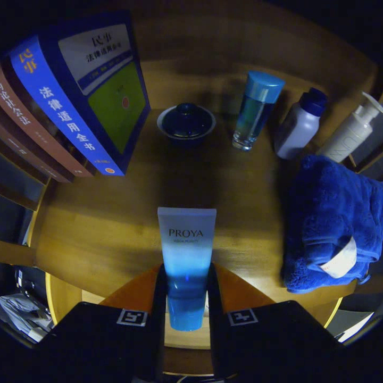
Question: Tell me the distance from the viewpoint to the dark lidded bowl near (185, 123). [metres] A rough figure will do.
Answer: 0.24 metres

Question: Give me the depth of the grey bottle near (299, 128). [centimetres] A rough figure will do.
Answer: 19 centimetres

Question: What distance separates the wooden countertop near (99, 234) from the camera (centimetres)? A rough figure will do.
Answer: 22 centimetres

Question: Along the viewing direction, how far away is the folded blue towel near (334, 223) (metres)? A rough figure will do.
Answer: 0.14 metres

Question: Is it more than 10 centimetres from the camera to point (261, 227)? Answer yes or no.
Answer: yes

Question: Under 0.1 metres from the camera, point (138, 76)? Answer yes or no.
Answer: no

